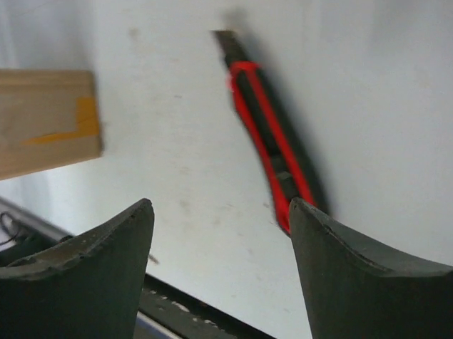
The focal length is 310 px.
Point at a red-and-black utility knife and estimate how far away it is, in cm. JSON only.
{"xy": [291, 174], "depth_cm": 21.4}
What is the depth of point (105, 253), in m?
0.091
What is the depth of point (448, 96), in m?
0.168
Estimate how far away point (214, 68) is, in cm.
24.9
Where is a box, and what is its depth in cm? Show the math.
Pixel: (8, 123)
Edge pixels: (8, 69), (8, 177)
Apparent size = 177 - 69 = 108 px
Actual size ≈ 10.0 cm
Distance = focal length · actual size / apparent size = 310 · 10.0 / 108 = 28.7 cm
